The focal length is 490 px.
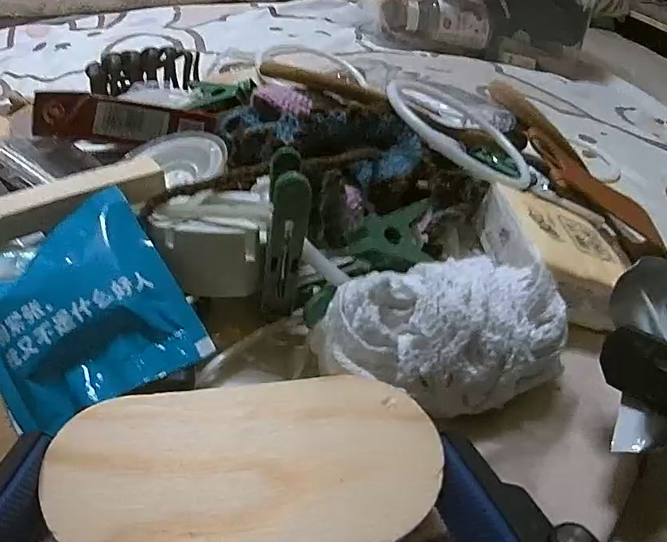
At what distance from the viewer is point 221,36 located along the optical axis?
56.3 cm

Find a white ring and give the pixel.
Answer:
(459, 131)

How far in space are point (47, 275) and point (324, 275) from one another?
3.35 inches

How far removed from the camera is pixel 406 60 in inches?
21.82

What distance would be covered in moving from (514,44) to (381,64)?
23.8 centimetres

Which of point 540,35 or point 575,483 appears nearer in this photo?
point 575,483

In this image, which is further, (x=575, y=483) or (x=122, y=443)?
(x=575, y=483)

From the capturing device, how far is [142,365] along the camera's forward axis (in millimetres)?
125

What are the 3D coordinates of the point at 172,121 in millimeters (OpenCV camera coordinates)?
(-72, -71, 211)

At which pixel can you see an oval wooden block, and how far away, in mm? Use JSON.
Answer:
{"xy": [244, 481], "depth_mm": 92}

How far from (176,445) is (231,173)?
9.5cm

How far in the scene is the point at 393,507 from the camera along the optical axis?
9.1cm

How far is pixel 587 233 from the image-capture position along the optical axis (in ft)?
0.623

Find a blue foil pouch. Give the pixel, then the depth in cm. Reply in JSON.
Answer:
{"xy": [85, 306], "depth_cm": 12.2}

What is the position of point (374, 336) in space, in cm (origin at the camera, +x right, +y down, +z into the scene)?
(1.1, 1.7, 12.9)

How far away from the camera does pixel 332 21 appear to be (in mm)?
696

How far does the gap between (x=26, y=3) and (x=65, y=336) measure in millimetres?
881

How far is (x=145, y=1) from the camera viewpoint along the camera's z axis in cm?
74.7

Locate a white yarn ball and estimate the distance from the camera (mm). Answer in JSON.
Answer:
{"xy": [443, 338], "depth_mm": 129}

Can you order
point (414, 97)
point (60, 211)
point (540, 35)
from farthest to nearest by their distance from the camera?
point (540, 35)
point (414, 97)
point (60, 211)

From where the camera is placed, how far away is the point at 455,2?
0.566m
